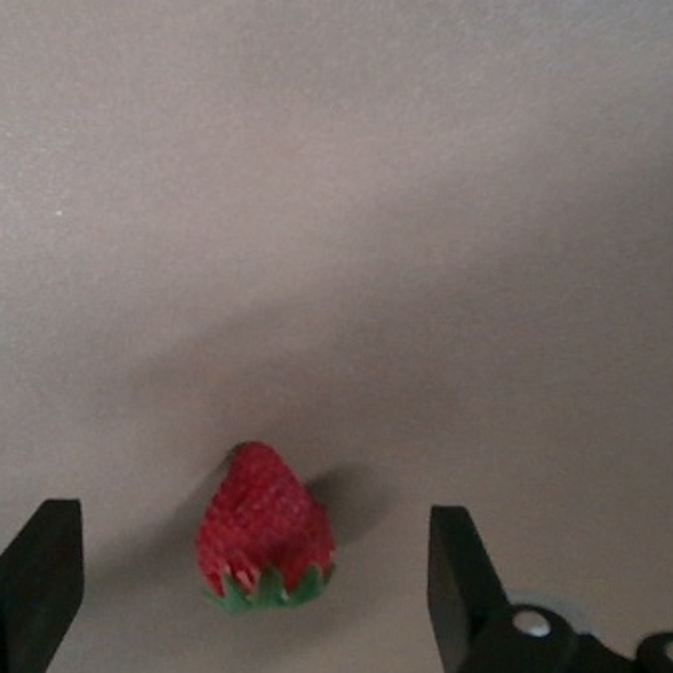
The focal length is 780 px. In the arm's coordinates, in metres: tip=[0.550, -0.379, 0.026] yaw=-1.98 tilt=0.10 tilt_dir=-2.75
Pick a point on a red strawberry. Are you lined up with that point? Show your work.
Red strawberry: pixel (264, 541)
Going straight down, the gripper lands at: (254, 544)
Offset right in the picture ≈ 0.002 m
Offset up in the picture ≈ 0.000 m
Picture right, in the arm's axes = (cos(yaw), sin(yaw)) = (cos(-1.98), sin(-1.98)) = (-0.398, -0.917)
Picture up, in the arm's axes = (-sin(yaw), cos(yaw)) = (0.917, -0.398)
Move = offset right × picture right + offset up × picture up = 0.002 × (-0.398, -0.917) + 0.000 × (0.917, -0.398) = (-0.001, -0.002) m
New position = tip + move = (0.550, -0.379) + (-0.001, -0.002) = (0.549, -0.381) m
Distance to move = √((-0.001)² + (-0.002)²) = 0.002 m
Lined up (within 0.02 m)? 0.002 < 0.02, so yes
